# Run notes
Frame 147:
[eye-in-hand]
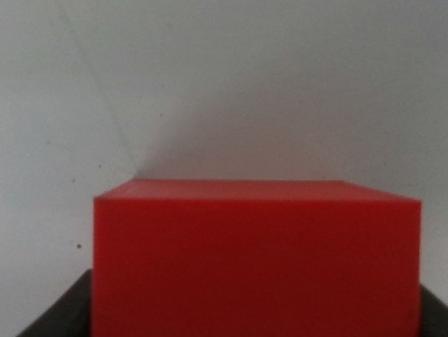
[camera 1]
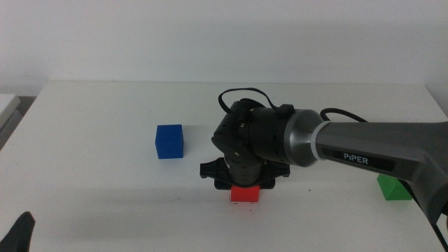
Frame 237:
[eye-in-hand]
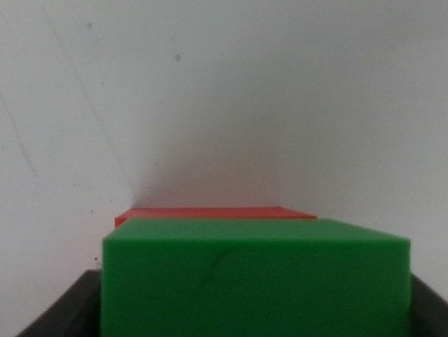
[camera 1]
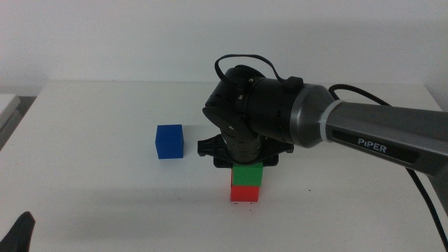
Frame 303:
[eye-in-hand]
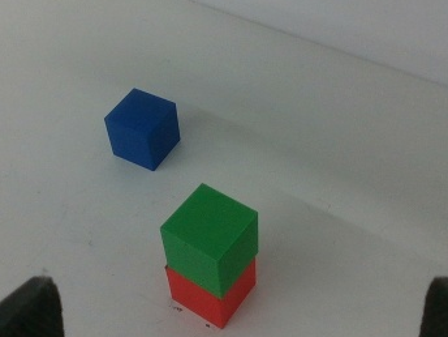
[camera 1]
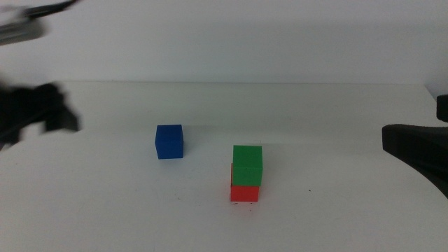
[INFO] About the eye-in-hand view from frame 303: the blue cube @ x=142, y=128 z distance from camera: 53.7 cm.
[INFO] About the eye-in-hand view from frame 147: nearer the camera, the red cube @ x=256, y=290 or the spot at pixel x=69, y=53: The red cube @ x=256, y=290.
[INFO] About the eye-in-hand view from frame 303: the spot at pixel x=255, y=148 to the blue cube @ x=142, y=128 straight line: 11.9 cm.
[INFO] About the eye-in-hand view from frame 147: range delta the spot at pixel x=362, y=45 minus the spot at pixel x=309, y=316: 4.4 cm.
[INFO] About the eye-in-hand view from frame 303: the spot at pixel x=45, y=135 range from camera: 60.7 cm.
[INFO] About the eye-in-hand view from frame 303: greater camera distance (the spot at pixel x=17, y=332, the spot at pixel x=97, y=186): The spot at pixel x=97, y=186.
